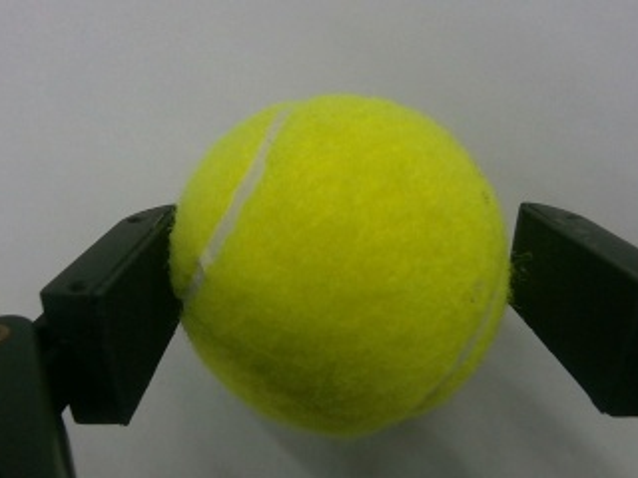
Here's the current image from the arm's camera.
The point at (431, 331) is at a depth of 7.0 cm.
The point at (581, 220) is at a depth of 8.6 cm.
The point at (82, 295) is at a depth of 6.2 cm.
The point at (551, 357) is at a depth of 11.8 cm.
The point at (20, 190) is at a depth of 14.2 cm.
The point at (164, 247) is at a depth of 8.3 cm.
